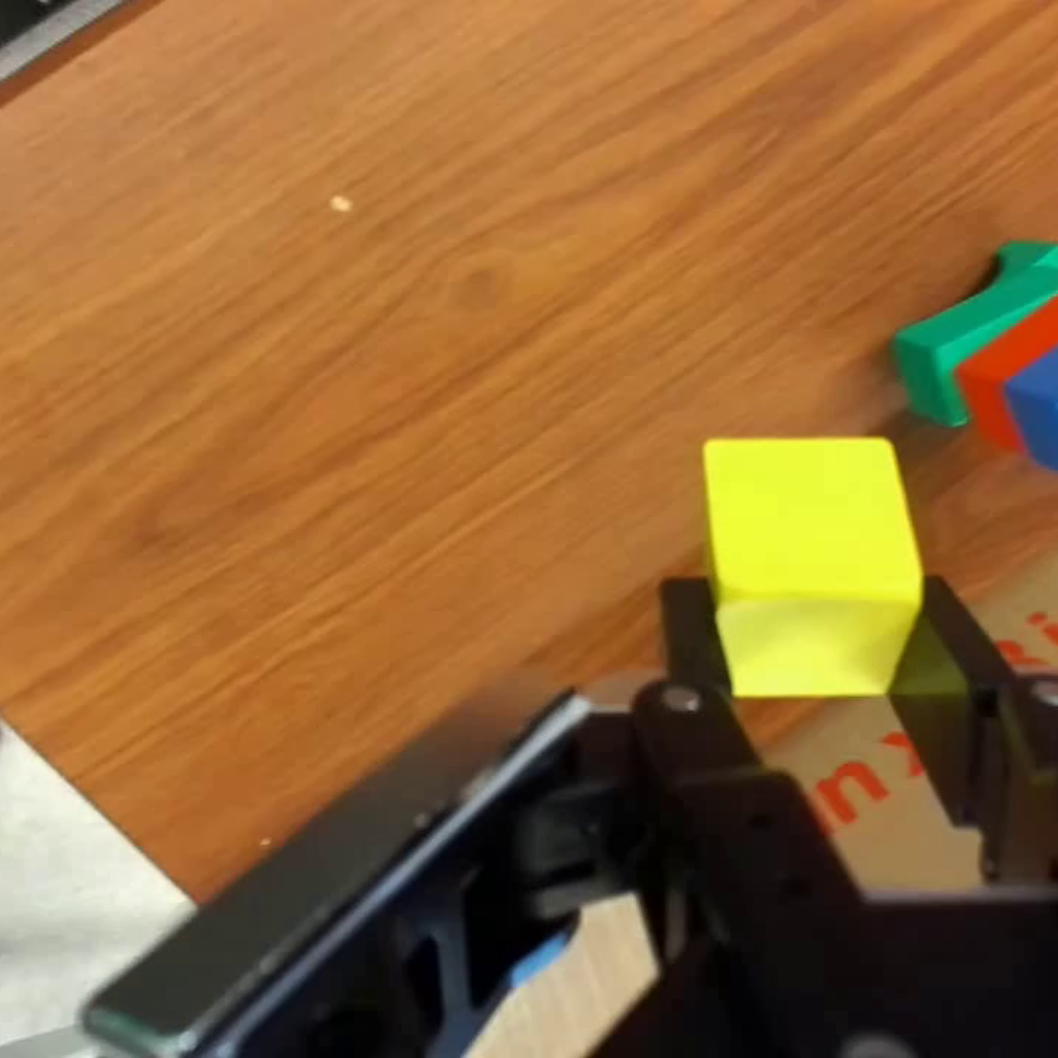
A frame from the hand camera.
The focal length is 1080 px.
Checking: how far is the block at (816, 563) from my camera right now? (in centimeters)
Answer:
16.5 centimeters.
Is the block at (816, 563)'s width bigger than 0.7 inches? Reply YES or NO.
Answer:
YES
